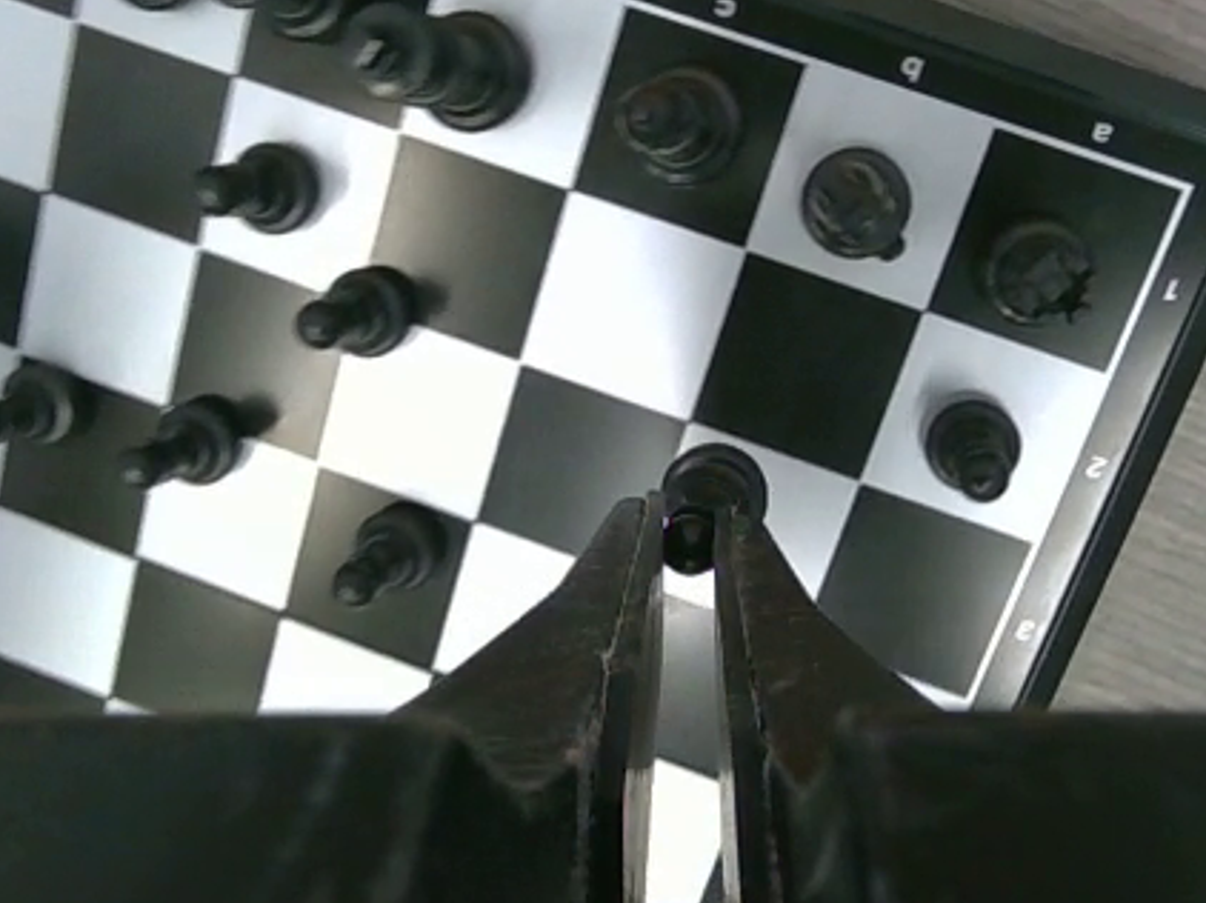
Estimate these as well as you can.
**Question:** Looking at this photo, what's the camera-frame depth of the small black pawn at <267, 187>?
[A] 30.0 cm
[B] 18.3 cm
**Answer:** B

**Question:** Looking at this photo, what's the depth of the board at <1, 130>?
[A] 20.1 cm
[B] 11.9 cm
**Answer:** A

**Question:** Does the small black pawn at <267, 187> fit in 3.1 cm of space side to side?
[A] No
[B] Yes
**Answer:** B

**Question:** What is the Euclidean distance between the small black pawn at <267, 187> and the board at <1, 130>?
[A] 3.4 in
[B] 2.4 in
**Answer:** B

